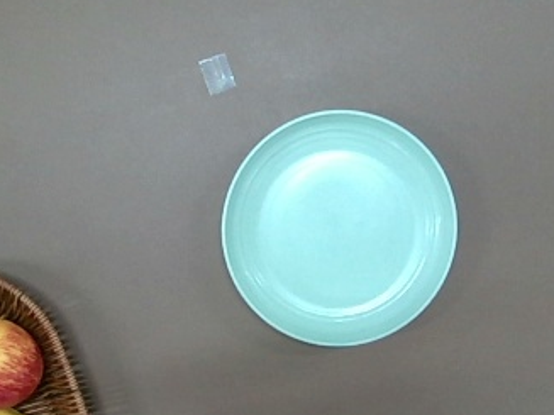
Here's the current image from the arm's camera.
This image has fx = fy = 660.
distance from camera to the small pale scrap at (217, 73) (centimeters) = 56
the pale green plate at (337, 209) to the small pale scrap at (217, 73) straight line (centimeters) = 15
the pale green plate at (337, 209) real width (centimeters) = 20
